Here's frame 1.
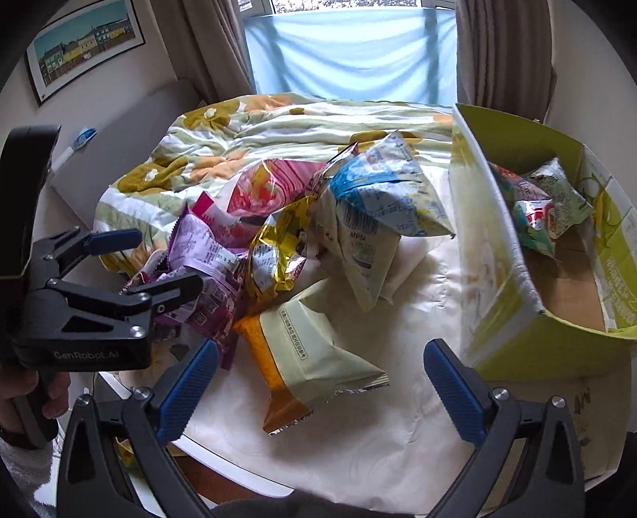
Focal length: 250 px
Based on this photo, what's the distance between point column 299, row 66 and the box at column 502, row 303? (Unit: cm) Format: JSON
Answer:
{"value_cm": 151.4}
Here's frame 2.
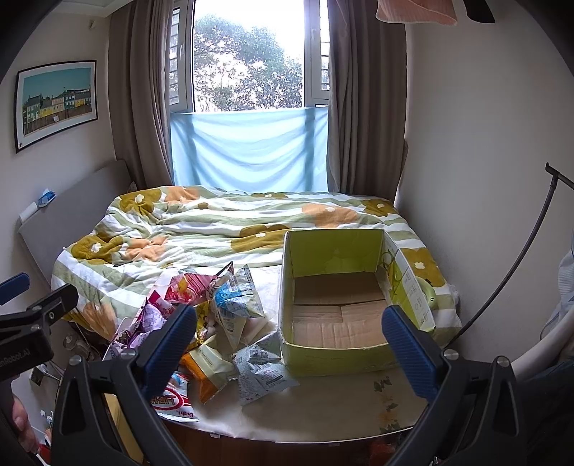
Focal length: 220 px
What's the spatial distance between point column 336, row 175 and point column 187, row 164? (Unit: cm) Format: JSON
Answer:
{"value_cm": 109.9}
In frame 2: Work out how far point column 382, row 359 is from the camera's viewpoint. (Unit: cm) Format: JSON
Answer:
{"value_cm": 27.8}
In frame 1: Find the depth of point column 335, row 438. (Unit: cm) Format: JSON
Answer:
{"value_cm": 15.0}
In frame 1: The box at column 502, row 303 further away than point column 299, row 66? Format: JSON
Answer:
{"value": false}
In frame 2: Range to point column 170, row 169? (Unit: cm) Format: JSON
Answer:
{"value_cm": 137.1}
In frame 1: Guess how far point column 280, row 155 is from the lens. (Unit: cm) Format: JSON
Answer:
{"value_cm": 72.9}
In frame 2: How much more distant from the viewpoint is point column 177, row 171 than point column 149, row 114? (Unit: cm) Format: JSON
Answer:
{"value_cm": 46.2}
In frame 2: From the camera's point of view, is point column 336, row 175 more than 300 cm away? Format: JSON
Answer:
{"value": false}
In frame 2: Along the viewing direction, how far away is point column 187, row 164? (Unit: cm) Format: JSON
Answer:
{"value_cm": 147.5}
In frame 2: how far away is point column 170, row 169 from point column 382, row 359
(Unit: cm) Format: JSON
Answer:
{"value_cm": 164.4}
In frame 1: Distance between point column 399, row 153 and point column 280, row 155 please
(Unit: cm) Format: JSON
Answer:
{"value_cm": 66.0}
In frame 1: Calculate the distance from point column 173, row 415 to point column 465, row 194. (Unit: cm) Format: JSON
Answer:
{"value_cm": 26.1}
